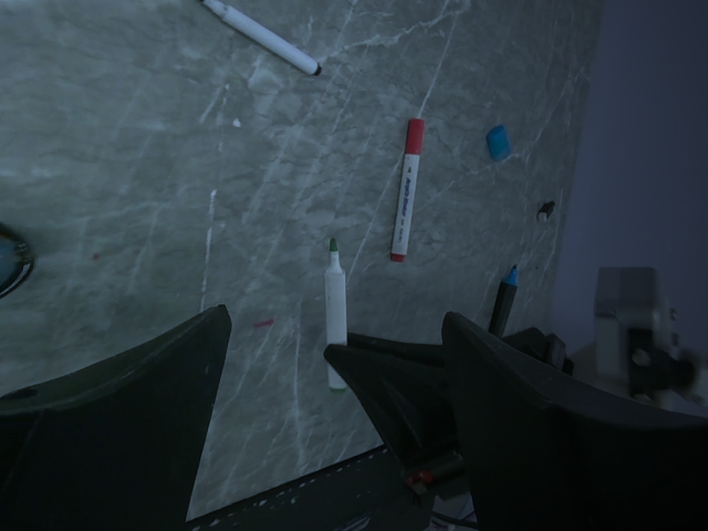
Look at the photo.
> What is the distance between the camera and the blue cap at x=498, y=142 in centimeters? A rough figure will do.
47 centimeters
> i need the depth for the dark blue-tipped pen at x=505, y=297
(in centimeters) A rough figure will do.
54 centimeters
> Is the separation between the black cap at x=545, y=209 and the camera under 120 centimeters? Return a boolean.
true
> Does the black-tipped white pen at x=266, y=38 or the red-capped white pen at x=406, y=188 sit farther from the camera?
the red-capped white pen
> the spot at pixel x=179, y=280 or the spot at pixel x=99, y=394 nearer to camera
the spot at pixel x=99, y=394
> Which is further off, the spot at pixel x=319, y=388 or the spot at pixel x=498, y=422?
the spot at pixel x=319, y=388
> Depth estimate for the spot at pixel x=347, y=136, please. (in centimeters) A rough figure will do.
32 centimeters
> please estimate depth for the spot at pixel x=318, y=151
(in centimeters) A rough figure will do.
31 centimeters
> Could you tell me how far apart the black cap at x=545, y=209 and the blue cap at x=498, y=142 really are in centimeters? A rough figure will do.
19 centimeters
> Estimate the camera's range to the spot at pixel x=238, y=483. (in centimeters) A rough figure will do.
30 centimeters
